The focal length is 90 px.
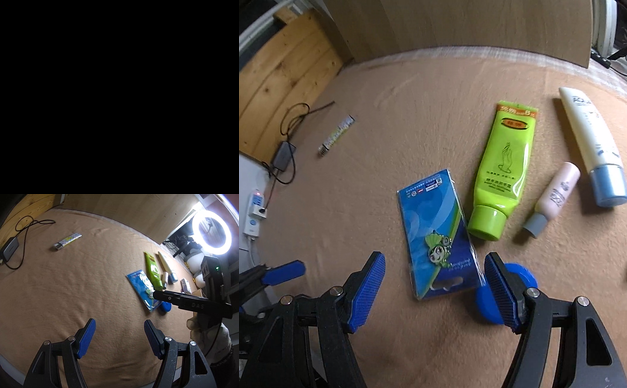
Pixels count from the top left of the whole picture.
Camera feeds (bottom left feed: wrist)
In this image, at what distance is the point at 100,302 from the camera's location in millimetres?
176

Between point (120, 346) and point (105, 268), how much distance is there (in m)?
0.17

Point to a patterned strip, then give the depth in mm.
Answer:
(68,240), 178 mm

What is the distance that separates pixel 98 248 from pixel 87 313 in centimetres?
17.0

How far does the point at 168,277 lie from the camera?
1.063 ft

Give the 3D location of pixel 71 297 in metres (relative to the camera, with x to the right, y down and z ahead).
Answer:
(-0.088, 0.006, 0.154)

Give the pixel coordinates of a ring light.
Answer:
[212, 234]

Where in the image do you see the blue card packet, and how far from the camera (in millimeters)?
(142,289), 231 millimeters

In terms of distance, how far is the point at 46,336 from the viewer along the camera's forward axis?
0.11 metres

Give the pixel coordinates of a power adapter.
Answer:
(10, 248)

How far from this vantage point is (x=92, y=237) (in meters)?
0.23

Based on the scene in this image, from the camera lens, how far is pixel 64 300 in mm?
147

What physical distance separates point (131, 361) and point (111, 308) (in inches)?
4.91

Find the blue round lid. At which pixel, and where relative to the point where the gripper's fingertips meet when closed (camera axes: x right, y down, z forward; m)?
[165, 307], offset (0.130, 0.001, 0.104)

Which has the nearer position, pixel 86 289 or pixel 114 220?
pixel 86 289

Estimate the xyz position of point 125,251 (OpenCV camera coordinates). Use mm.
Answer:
(19, -131, 263)

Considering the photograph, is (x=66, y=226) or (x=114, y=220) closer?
(x=66, y=226)

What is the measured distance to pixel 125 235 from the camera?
30.4 centimetres

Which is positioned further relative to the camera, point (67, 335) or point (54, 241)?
point (54, 241)

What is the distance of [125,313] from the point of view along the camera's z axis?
19.1 cm

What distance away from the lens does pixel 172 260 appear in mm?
422

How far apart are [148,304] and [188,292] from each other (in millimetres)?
261
